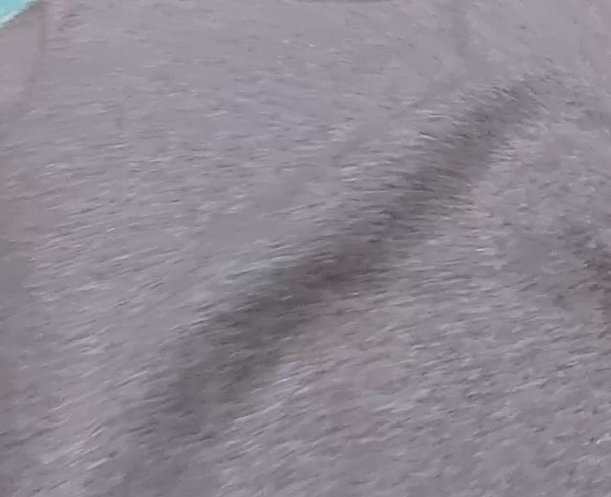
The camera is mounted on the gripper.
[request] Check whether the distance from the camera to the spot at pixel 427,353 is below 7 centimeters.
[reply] No
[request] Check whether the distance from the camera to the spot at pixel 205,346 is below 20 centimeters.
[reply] Yes
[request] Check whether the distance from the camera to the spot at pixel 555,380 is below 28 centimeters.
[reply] Yes
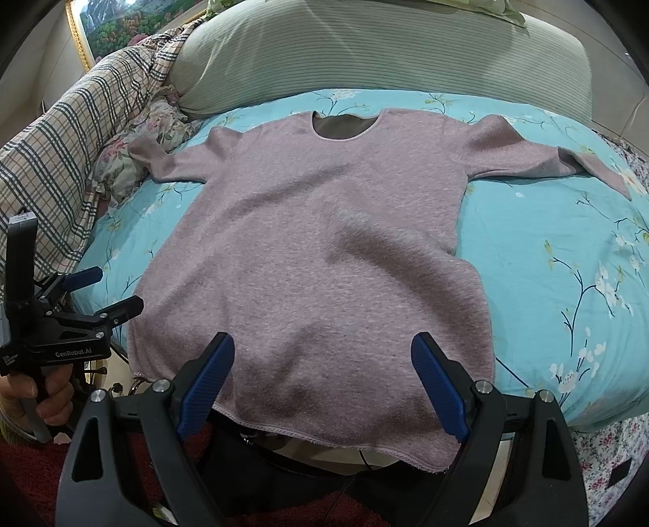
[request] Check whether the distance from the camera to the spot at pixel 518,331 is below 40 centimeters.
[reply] Yes
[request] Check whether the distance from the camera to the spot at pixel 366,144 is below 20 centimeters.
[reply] No
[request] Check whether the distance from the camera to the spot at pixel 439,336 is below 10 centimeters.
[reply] No
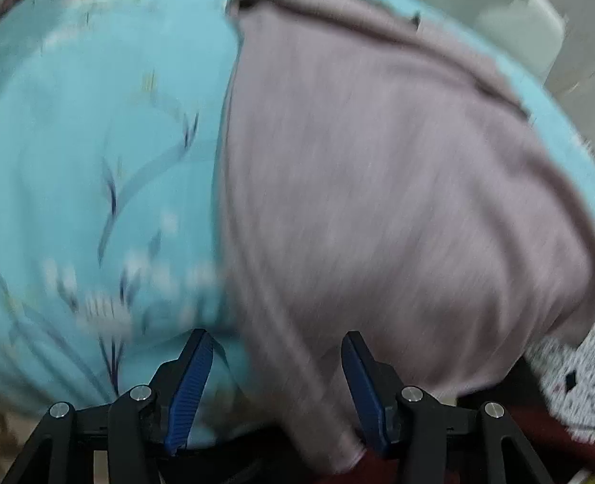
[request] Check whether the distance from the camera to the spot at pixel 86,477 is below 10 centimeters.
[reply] Yes
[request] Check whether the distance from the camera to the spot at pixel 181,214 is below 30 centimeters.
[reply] Yes
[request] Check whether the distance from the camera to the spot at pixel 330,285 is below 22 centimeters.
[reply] Yes
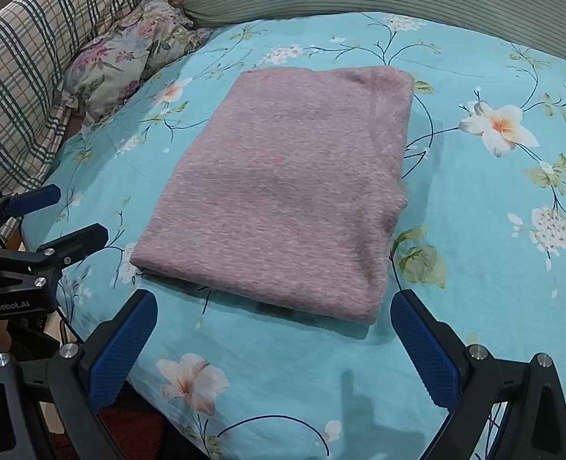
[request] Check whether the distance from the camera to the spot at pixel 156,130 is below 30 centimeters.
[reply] No
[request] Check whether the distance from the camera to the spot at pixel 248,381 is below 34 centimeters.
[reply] Yes
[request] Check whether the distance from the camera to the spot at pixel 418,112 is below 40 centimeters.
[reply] Yes
